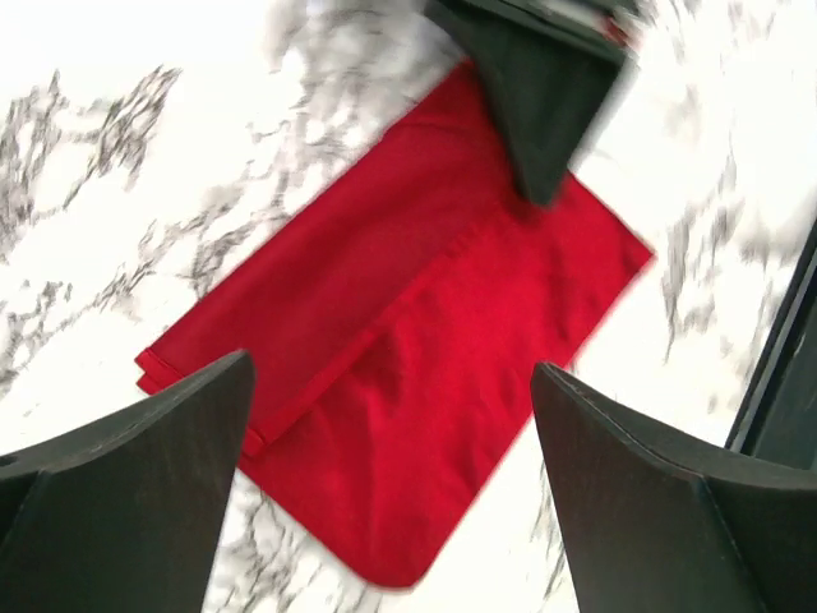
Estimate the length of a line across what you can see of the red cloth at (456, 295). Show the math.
True size ≈ 23.4 cm
Edge pixels: (259, 485), (575, 181)
Size in the image = √((575 - 259)² + (485 - 181)²) = 438 px
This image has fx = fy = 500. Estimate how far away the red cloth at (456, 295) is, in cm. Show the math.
Depth = focal length × true size / size in the image = 500 × 23.4 / 438 = 26.7 cm
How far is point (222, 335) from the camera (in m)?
0.24
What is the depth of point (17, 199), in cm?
22.7
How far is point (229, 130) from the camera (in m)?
0.25
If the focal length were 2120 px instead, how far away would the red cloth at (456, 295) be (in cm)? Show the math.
Depth = focal length × true size / size in the image = 2120 × 23.4 / 438 = 113.3 cm
